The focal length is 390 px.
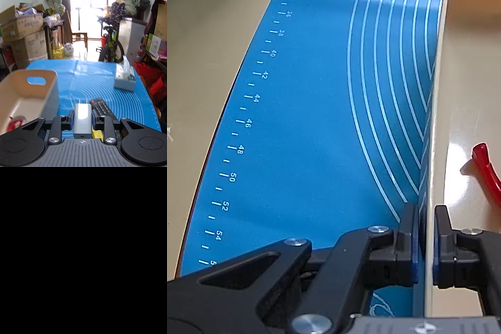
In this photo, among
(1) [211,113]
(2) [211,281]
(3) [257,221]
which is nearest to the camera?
(2) [211,281]

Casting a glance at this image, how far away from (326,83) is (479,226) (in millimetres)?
140

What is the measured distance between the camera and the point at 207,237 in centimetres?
23.6

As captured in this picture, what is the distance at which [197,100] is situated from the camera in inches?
31.22

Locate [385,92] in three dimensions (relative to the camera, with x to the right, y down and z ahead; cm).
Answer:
(3.5, -5.1, 25.9)

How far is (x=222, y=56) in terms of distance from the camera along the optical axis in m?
0.827

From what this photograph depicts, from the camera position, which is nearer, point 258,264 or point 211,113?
point 258,264

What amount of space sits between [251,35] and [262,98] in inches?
25.43

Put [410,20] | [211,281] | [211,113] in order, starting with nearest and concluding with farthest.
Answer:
1. [211,281]
2. [410,20]
3. [211,113]

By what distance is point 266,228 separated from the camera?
0.235 m

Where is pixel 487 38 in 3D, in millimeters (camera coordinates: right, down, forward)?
(118, -100, 271)

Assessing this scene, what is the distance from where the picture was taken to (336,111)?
0.257m

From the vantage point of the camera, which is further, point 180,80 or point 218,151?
point 180,80

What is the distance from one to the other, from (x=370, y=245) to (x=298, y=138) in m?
0.162

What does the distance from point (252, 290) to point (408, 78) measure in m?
0.218

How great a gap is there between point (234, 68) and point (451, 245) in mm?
794

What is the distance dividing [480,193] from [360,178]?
0.076 metres

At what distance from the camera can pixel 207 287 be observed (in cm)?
7.3

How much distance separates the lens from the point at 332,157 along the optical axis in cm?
24.7

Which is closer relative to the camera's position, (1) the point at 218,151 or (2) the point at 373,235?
(2) the point at 373,235

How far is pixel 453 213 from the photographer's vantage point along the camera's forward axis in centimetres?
22.7

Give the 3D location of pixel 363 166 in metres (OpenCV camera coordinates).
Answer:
(0.019, -0.001, 0.243)

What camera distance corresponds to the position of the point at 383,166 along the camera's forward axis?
24.2cm
